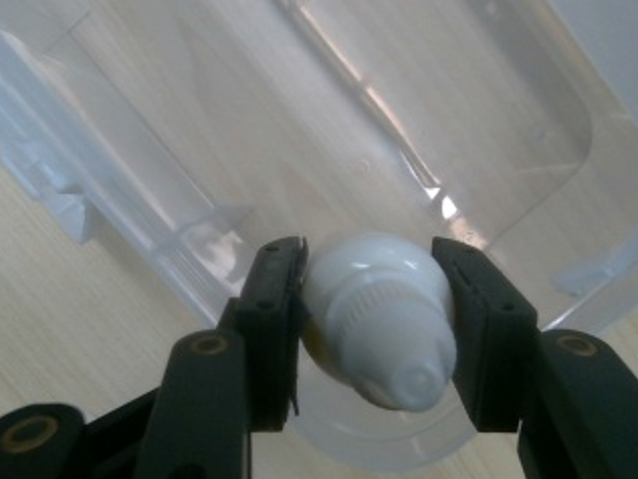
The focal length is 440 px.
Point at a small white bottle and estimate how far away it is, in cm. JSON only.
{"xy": [380, 340], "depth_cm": 7.2}
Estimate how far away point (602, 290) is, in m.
0.233
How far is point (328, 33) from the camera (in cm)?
21.4
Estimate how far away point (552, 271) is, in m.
0.231
